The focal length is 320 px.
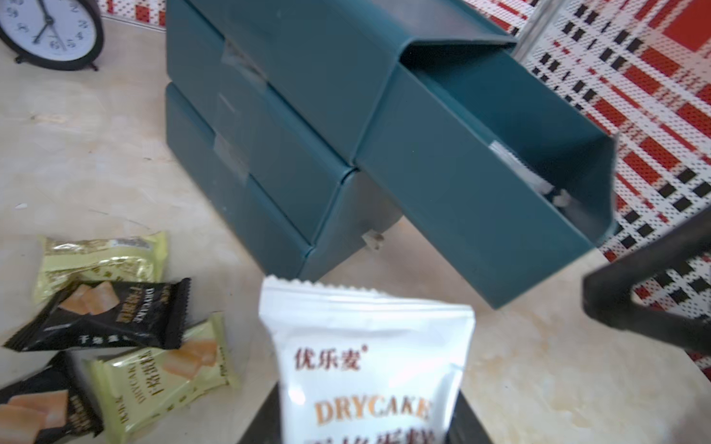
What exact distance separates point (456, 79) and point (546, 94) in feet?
0.264

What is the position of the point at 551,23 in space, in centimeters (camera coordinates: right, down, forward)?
(45.0, -42.7, 71.8)

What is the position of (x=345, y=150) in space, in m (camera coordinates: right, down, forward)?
(-0.005, -0.038, 0.184)

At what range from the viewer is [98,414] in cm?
19.7

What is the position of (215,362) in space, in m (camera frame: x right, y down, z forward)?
(-0.094, 0.089, 0.224)

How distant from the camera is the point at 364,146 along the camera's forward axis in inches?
6.98

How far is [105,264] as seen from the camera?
0.740ft

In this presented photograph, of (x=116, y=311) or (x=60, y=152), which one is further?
(x=60, y=152)

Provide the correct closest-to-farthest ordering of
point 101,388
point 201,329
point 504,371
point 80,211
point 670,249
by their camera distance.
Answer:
point 670,249 → point 101,388 → point 201,329 → point 80,211 → point 504,371

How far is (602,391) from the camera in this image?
378 millimetres

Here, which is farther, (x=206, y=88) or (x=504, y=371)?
(x=504, y=371)

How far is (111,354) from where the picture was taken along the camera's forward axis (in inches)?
8.67

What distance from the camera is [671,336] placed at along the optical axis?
0.115m

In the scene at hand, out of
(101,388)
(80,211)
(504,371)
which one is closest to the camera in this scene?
(101,388)

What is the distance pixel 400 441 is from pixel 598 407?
41.7 cm

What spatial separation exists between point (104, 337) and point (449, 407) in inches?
8.82

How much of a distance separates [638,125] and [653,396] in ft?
1.483

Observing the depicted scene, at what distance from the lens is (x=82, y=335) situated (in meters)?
0.205

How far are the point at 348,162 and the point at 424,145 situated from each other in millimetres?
50

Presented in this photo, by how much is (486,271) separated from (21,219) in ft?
1.082

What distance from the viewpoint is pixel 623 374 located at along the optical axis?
16.16 inches

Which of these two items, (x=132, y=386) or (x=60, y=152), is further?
(x=60, y=152)

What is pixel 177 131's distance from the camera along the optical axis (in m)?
0.309
